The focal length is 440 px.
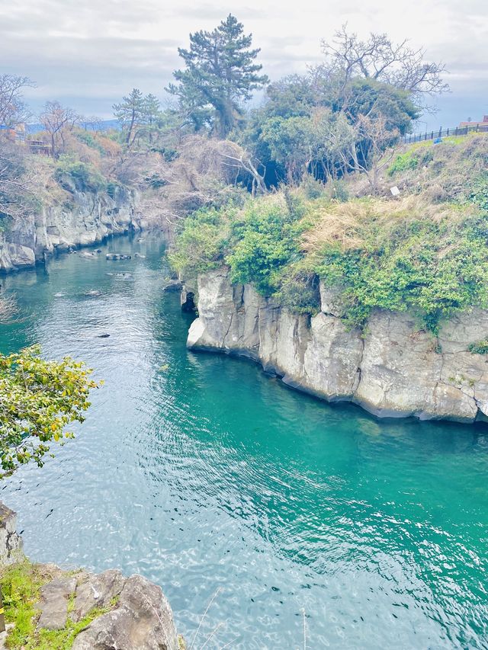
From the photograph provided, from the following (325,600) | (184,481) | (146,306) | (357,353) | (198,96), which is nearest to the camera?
(325,600)

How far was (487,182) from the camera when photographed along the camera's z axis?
2831cm

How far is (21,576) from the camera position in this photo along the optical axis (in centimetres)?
1168

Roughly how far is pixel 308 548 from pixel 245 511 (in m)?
3.03

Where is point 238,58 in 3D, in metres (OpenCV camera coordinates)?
(-0.74, -34.46, 56.47)

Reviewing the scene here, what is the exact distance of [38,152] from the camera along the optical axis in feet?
244

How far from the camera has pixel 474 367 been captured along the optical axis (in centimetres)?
2373

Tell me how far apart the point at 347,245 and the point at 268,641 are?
19946mm

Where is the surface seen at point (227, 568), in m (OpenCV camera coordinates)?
(-0.60, 8.92, 16.03)

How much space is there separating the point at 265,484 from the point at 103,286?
3601cm

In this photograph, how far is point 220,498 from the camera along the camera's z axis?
1925cm

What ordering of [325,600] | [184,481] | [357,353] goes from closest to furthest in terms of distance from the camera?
[325,600]
[184,481]
[357,353]

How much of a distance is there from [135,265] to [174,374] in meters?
33.3

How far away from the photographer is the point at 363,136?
41688 mm

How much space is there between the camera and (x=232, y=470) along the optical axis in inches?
829

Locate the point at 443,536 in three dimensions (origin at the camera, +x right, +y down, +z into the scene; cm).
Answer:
(799, 846, 1752)

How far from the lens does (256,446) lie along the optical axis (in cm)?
2289

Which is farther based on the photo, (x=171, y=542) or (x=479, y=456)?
(x=479, y=456)

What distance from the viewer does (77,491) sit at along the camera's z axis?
19.5 m

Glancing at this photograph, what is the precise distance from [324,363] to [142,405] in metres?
11.3

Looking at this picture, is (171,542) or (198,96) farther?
(198,96)

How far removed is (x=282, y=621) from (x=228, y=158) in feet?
145

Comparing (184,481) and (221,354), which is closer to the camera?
(184,481)
